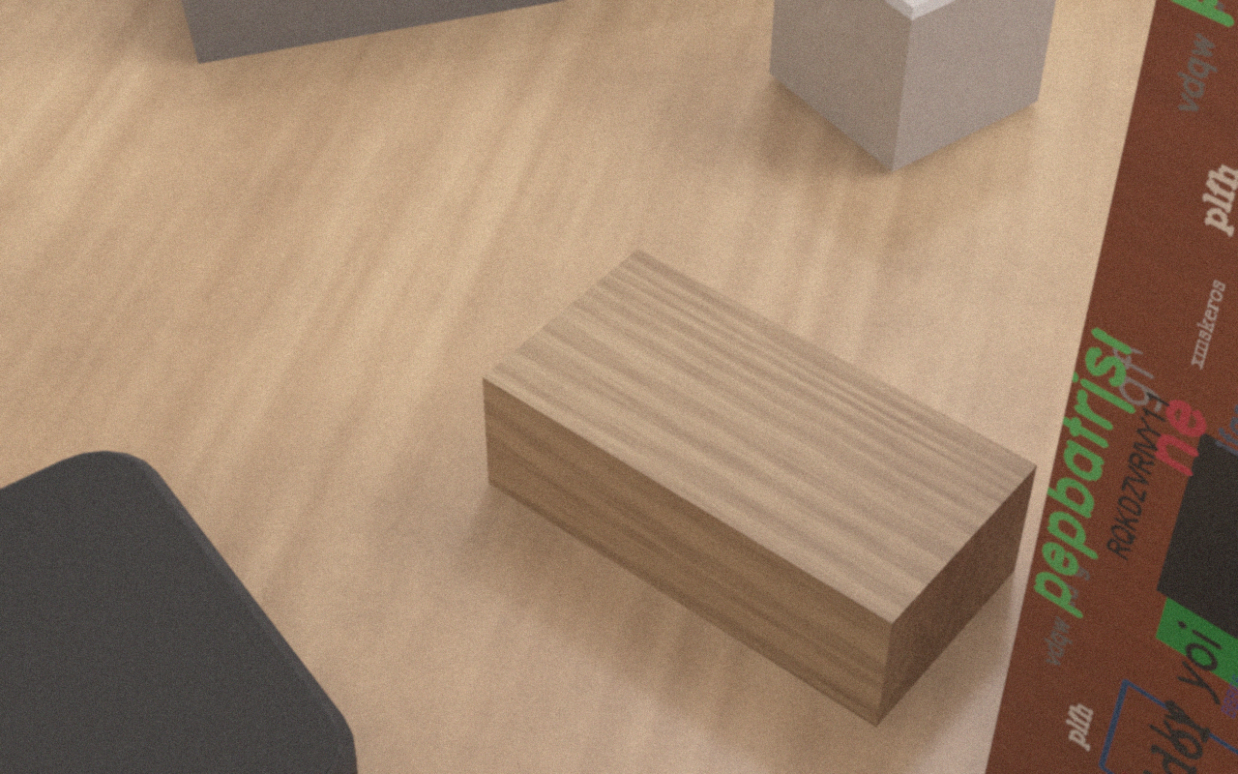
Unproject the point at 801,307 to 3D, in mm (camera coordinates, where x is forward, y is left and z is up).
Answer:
(333, -28, 12)

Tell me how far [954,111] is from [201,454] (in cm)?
13.6

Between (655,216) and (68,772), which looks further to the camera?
(655,216)

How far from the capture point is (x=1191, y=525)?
21.7 centimetres

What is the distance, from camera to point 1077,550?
231mm

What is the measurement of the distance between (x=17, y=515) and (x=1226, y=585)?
0.16 meters

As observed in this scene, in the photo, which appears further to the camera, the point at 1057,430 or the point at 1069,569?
the point at 1057,430

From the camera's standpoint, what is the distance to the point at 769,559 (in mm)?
271

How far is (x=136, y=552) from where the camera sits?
287 mm

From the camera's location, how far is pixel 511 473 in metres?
0.30

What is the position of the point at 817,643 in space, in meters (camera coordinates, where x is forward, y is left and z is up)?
(0.275, -0.025, -0.033)

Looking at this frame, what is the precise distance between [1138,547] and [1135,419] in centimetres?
1.7

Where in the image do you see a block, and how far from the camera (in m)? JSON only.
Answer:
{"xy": [757, 480], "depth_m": 0.278}

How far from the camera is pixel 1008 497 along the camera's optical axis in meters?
0.28

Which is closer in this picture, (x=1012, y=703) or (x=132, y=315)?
(x=1012, y=703)

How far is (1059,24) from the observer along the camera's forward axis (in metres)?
0.39

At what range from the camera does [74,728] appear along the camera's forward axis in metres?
0.27

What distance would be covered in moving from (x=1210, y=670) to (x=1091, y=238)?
130 mm
